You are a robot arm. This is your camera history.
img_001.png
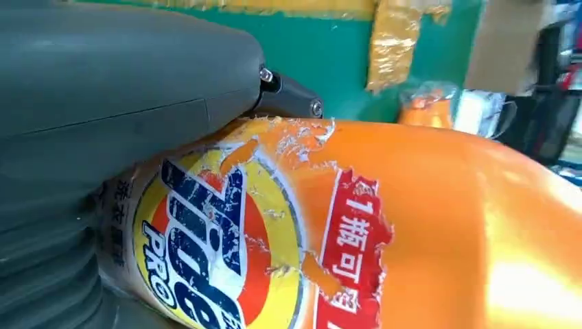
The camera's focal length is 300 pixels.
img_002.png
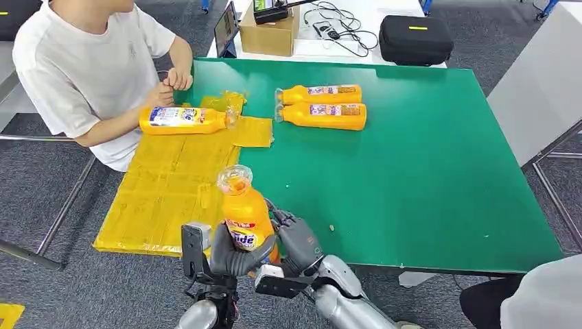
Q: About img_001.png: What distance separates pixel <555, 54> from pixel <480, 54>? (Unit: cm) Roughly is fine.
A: 15 cm
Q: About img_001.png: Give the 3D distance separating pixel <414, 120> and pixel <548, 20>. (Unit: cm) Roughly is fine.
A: 45 cm
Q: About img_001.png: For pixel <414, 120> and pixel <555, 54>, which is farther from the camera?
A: Pixel <555, 54>
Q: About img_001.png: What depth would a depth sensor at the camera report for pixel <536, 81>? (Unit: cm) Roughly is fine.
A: 71 cm
